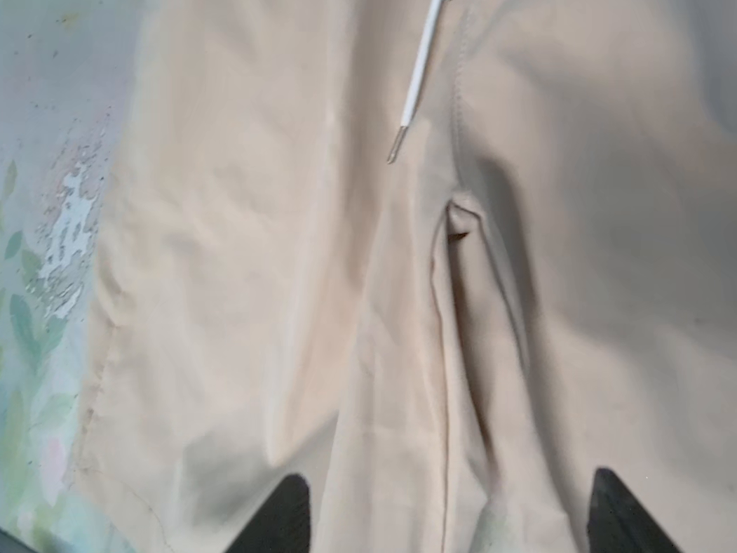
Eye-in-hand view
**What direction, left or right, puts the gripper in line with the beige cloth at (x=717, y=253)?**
Confirmed: right.

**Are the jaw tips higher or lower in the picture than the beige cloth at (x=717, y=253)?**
The jaw tips are lower in the picture.

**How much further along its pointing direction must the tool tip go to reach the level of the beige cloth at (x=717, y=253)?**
Roughly 102 millimeters ahead of the tips.

